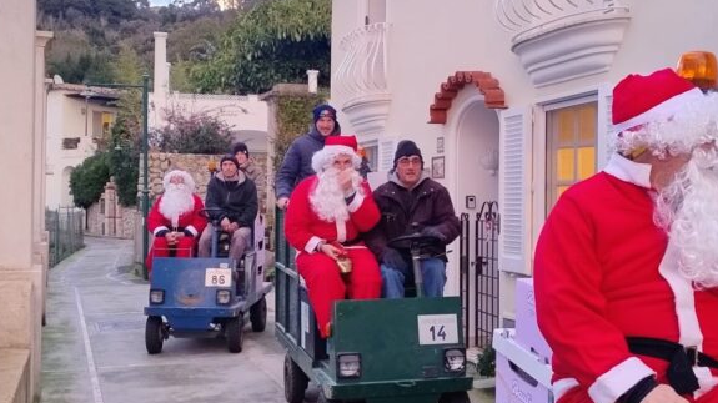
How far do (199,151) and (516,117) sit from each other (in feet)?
57.3

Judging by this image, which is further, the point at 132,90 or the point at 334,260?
the point at 132,90

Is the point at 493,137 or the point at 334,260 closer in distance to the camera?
the point at 334,260

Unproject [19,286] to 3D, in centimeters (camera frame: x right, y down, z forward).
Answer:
(-223, 56, 587)

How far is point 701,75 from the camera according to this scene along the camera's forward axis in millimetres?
2864

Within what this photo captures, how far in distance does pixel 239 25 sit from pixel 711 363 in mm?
27312

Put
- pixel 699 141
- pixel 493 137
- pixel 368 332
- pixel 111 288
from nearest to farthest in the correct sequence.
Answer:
pixel 699 141
pixel 368 332
pixel 493 137
pixel 111 288

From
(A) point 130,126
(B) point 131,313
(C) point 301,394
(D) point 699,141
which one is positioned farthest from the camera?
(A) point 130,126

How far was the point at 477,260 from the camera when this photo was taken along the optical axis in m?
8.78

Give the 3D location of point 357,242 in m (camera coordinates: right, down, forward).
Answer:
(-0.01, 0.29, 6.20)

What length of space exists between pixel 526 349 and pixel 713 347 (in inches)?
37.7

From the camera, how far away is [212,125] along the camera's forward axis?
79.6 feet

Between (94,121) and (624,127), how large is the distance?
4794 centimetres

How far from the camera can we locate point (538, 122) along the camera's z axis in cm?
750

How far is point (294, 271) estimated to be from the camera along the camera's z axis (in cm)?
709

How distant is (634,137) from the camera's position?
2.61m

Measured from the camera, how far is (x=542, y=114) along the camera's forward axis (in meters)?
7.50

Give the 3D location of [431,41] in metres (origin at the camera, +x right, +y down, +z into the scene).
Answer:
(0.81, -1.79, 9.73)

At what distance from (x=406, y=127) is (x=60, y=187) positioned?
117 ft

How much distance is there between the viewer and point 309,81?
24075 millimetres

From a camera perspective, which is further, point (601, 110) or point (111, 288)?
point (111, 288)

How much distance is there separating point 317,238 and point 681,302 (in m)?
3.73

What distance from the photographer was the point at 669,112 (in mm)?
2568
